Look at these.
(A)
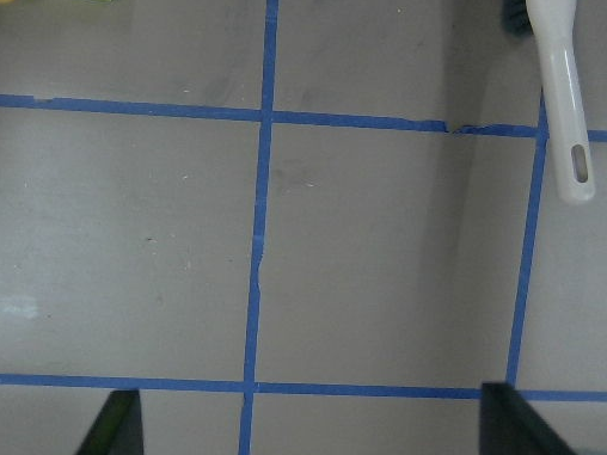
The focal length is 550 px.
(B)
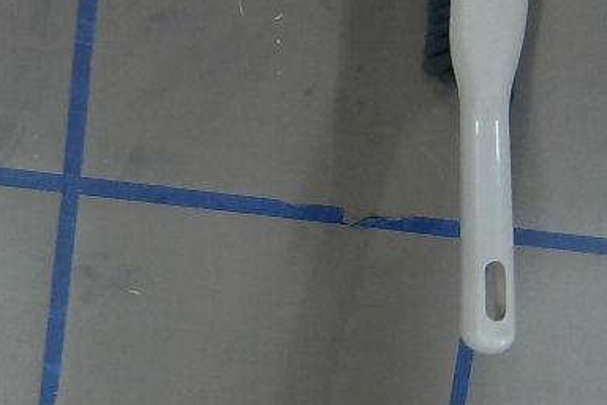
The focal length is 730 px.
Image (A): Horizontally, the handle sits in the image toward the right.
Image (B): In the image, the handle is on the right.
